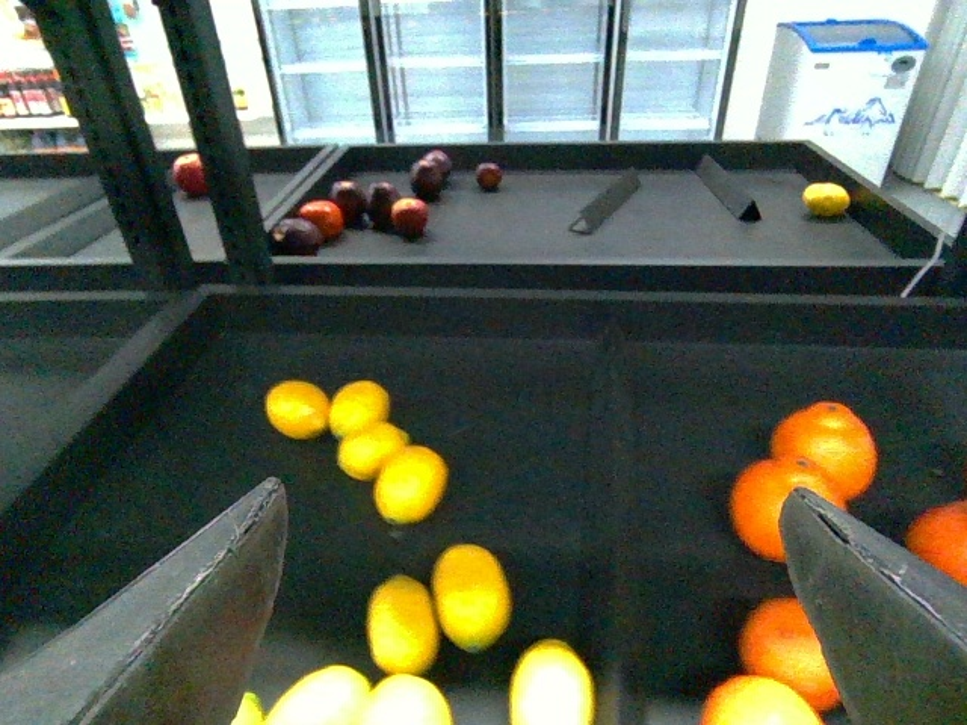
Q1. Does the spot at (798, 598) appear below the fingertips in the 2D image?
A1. yes

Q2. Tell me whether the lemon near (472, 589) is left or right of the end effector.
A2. left

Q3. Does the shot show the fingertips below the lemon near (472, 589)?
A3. no

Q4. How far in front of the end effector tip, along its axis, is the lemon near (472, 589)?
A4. approx. 10.2 in

